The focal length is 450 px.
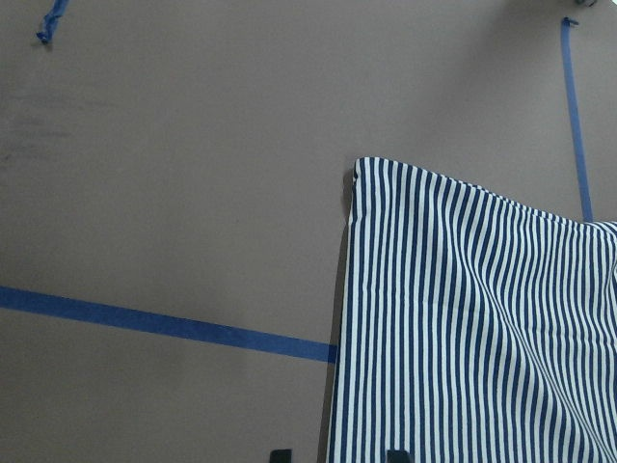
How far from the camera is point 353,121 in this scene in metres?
0.31

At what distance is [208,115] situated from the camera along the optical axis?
0.28 meters

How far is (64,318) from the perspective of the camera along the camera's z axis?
219mm

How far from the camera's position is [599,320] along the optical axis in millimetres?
315

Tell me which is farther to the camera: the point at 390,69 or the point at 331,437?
the point at 390,69

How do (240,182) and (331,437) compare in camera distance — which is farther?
(240,182)

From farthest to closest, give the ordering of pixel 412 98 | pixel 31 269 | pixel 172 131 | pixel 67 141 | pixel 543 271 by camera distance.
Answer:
pixel 412 98 → pixel 543 271 → pixel 172 131 → pixel 67 141 → pixel 31 269

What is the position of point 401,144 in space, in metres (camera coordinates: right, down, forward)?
(0.066, -0.064, 0.318)

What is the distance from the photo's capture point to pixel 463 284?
0.29 metres

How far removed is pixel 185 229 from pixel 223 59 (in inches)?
4.85

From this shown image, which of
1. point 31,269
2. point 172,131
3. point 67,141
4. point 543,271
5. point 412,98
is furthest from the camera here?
point 412,98

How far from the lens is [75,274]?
227 mm

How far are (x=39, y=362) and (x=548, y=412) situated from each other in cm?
28.7

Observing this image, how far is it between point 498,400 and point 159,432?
0.642ft

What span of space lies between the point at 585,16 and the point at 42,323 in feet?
1.72

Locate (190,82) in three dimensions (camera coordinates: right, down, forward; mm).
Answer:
(-75, -96, 285)

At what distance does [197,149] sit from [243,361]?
12.7cm

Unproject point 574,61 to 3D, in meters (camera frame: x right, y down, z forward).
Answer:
(0.243, -0.158, 0.409)

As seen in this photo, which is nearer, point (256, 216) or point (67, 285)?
point (67, 285)

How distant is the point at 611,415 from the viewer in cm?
29.2

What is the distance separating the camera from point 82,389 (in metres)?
0.21

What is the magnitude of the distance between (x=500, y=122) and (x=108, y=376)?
0.32 metres

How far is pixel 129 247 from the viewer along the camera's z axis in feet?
0.79
